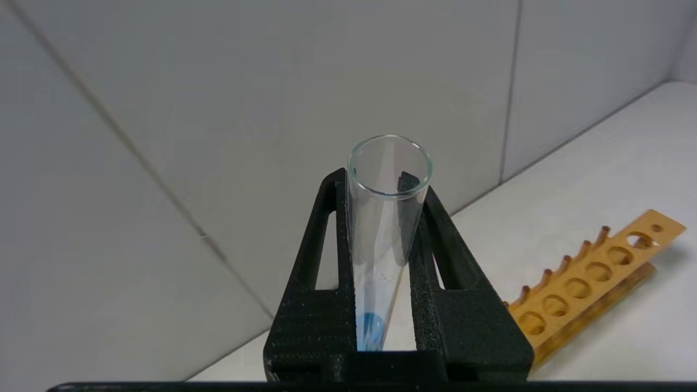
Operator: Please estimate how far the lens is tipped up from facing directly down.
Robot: 46 deg
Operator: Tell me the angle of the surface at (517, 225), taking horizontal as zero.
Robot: 0 deg
